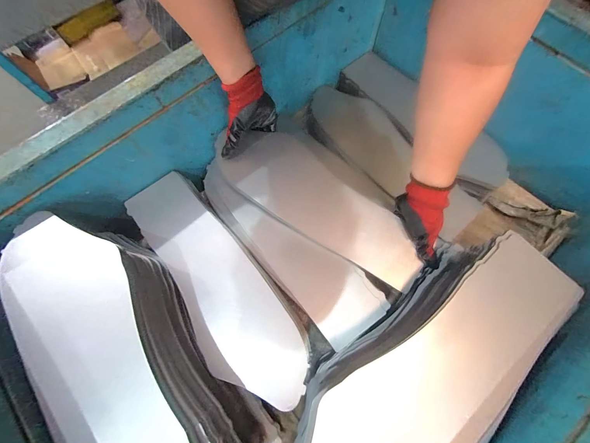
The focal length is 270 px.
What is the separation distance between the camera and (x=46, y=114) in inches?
48.09

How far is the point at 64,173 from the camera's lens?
384 mm

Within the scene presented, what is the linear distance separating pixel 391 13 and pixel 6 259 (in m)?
0.84

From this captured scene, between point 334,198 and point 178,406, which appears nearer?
point 178,406

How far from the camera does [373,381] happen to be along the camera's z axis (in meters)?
0.39

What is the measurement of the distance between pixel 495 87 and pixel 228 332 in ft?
1.55

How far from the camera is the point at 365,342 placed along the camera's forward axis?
0.44 m

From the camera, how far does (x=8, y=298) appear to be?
0.34m

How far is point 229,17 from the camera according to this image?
338 millimetres

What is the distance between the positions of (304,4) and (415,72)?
381mm

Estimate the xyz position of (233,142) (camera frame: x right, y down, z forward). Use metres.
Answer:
(-0.112, -0.144, 0.482)

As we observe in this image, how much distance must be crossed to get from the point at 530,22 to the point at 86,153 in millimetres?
537

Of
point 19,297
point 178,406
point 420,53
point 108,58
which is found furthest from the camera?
point 108,58

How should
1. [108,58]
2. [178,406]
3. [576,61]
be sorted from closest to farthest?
1. [178,406]
2. [576,61]
3. [108,58]

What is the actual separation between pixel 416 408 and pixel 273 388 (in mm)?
195

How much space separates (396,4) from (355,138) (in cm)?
29.4

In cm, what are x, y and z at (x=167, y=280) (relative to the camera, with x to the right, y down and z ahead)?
(-21.6, 9.9, 44.8)

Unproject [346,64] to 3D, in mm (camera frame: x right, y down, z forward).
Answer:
(130, -395, 667)

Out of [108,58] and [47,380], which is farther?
[108,58]

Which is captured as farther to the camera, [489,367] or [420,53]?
[420,53]

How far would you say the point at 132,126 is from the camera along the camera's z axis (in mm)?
399

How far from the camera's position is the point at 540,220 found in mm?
575

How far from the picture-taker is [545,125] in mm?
544
